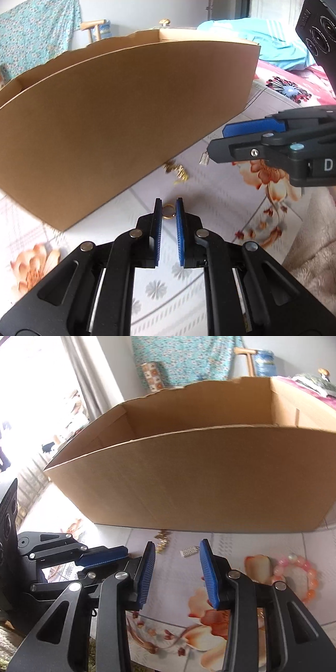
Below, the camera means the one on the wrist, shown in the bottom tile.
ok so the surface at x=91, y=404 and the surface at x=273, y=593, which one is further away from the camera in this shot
the surface at x=91, y=404

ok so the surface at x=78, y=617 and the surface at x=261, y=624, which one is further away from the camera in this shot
the surface at x=261, y=624

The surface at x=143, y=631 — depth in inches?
about 4.8 in

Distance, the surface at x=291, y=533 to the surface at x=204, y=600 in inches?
about 4.5 in

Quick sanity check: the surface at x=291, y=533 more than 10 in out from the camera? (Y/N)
N

